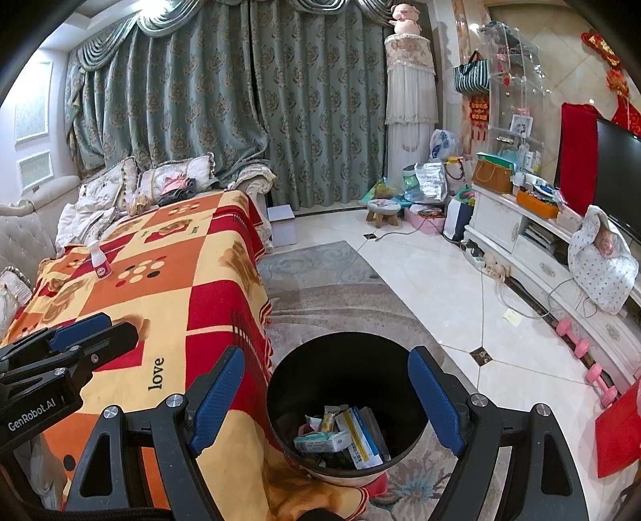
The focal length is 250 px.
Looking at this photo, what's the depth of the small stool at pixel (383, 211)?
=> 1.757 meters
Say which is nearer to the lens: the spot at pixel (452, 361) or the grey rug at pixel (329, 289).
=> The spot at pixel (452, 361)
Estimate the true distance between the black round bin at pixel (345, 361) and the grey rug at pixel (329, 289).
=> 0.848 meters
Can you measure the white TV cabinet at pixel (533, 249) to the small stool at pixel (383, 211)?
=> 1.107 meters
